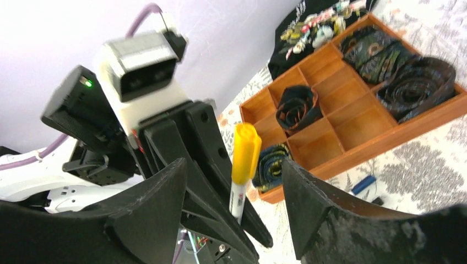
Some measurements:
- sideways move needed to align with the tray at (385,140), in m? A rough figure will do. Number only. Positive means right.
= 0.23
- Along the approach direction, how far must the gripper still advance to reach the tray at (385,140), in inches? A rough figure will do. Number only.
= 6
